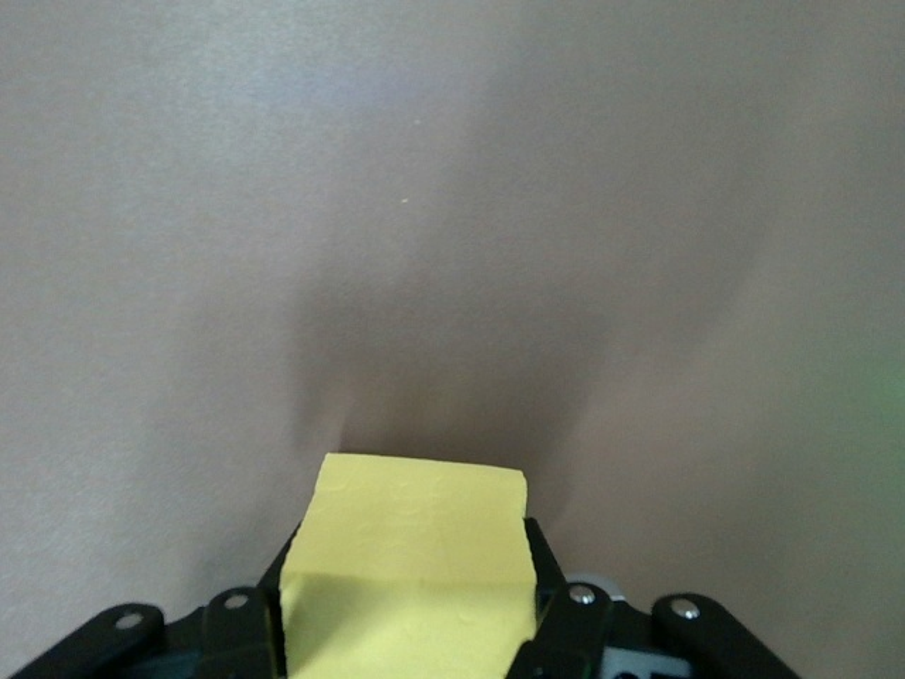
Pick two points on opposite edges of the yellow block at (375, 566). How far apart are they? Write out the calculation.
Physical span ≈ 5.2 cm
Opposite edges: (284, 566), (532, 566)
Span in pixels = 532 - 284 = 248 px
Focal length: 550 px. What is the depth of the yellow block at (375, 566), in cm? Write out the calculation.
Distance = focal length × physical span / span in pixels = 550 × 5.2 / 248 = 11.5 cm
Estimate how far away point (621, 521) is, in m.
0.205
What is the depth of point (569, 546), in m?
0.203
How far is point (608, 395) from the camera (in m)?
0.195
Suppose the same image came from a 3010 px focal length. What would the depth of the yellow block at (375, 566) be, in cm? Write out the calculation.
Distance = focal length × physical span / span in pixels = 3010 × 5.2 / 248 = 63.1 cm
